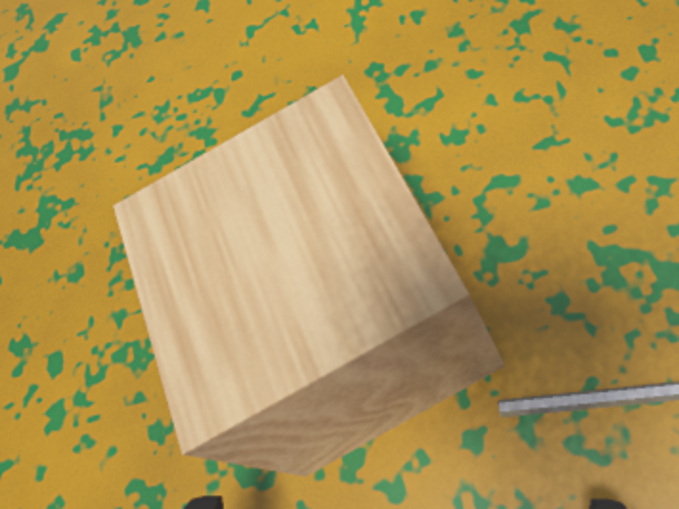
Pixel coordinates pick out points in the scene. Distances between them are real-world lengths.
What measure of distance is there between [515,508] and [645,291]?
0.056m

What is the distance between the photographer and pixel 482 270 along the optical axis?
6.30 inches

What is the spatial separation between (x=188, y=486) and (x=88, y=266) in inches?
2.94

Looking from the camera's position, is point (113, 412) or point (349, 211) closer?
point (349, 211)

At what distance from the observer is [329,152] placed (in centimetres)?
12.3

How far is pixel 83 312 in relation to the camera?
196mm

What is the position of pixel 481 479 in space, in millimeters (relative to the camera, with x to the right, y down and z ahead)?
(31, 49, 143)

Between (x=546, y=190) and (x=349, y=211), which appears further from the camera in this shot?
(x=546, y=190)

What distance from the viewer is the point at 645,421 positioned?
136 mm

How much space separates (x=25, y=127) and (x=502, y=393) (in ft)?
0.611

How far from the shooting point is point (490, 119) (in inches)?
6.89

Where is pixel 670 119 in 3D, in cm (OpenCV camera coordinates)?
(8.4, -3.4, 15.8)

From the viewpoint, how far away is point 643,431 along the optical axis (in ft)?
0.443

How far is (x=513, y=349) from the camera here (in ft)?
0.494

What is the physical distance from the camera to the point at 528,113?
0.172m
